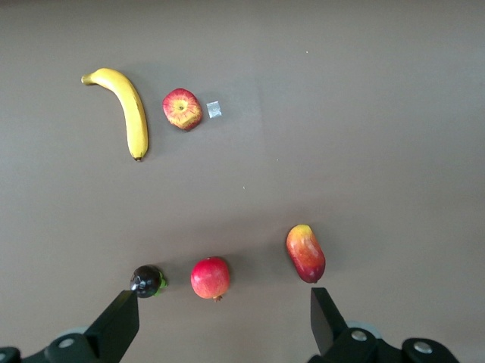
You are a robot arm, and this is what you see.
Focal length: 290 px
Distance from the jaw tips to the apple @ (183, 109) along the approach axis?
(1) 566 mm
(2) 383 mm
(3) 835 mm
(2)
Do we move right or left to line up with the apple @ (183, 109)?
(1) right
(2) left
(2)
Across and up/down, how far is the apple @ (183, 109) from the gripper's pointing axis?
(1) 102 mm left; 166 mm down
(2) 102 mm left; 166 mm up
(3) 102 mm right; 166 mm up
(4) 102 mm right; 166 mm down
(2)
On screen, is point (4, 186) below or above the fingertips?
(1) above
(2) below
(1)
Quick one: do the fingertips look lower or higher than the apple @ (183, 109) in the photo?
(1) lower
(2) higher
(1)
